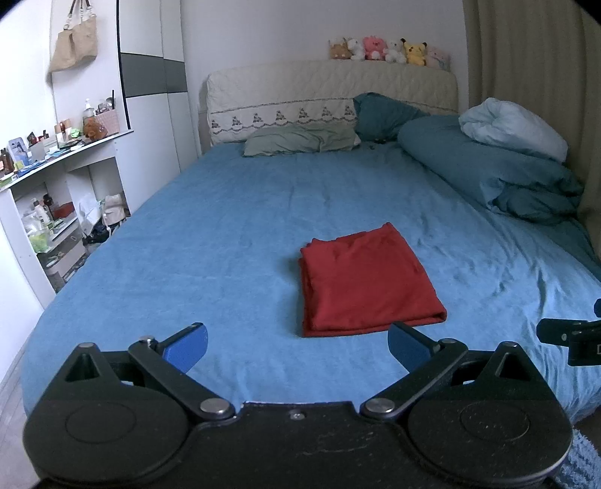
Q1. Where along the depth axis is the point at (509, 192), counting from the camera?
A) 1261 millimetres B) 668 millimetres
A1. B) 668 millimetres

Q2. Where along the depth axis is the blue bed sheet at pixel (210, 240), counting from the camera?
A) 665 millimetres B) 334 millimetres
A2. A) 665 millimetres

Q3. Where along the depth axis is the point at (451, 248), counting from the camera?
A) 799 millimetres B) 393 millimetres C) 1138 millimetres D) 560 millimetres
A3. D) 560 millimetres

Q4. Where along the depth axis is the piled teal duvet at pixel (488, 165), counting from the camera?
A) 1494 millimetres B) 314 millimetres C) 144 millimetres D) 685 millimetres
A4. D) 685 millimetres

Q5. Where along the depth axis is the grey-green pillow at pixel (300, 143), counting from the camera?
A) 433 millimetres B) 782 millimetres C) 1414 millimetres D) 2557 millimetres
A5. C) 1414 millimetres

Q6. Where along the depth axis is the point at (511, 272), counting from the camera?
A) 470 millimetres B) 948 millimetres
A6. A) 470 millimetres

